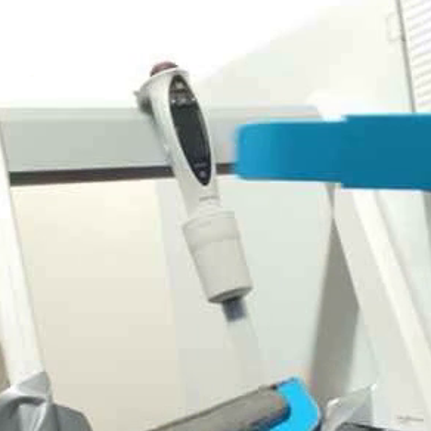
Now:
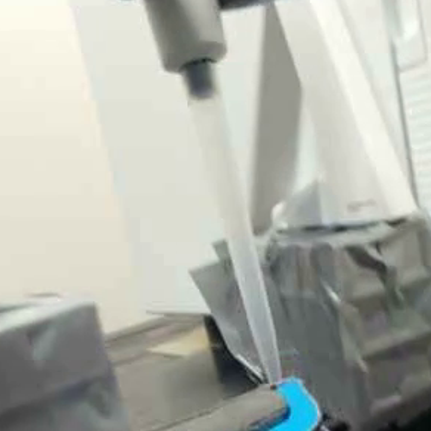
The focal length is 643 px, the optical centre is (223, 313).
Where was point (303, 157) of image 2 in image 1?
[356, 361]
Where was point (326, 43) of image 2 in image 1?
[384, 284]
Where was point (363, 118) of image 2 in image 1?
[413, 347]
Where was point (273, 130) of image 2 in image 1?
[330, 335]
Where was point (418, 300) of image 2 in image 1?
out of view
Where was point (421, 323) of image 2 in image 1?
out of view
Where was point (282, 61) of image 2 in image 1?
[342, 283]
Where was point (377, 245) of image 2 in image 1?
out of view
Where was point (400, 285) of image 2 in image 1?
out of view
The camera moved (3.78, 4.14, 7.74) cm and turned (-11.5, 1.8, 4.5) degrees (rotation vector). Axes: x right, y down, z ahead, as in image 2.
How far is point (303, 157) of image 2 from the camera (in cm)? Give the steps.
Match in image 1: (356, 361)
Lens distortion: small
With the camera's turn undone = (356, 361) rotated by (11.5, -1.8, -4.5) degrees = (334, 222)
Disparity in y = 222 - 157 = 65 px
Pixels from centre = 222 - 313 = -91 px
Depth = (focal length * move down - pixels from centre * move ahead) / disparity = (643 * 4.14 - (-91) * 7.74) / 65 = (2662.02 - (-704.34)) / 65 = 3366.36 / 65 = 51.8 cm
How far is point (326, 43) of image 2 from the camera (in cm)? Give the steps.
Match in image 1: (384, 284)
Lens distortion: small
With the camera's turn undone = (384, 284) rotated by (11.5, -1.8, -4.5) degrees = (359, 140)
Disparity in y = 140 - 43 = 97 px
Pixels from centre = 140 - 313 = -173 px
Depth = (focal length * move down - pixels from centre * move ahead) / disparity = (643 * 4.14 - (-173) * 7.74) / 97 = (2662.02 - (-1339.02)) / 97 = 4001.04 / 97 = 41.2 cm
